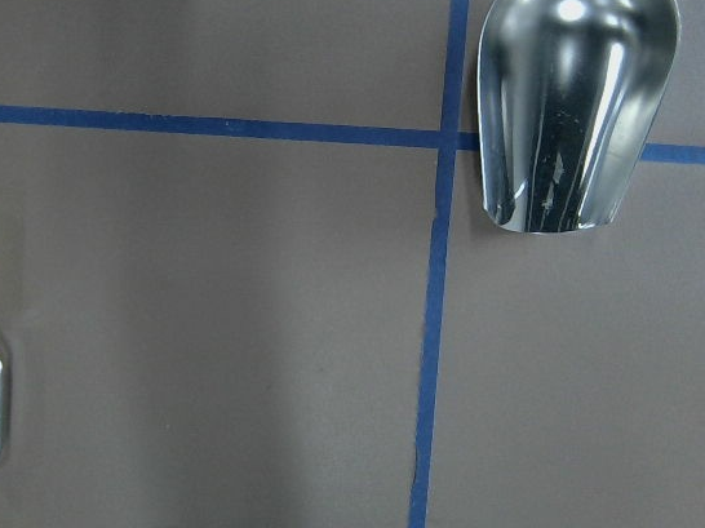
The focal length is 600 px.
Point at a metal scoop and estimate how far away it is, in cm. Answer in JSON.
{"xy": [580, 34], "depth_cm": 30.2}
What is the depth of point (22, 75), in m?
0.344
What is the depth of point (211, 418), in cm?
35.5
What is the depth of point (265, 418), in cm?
35.4
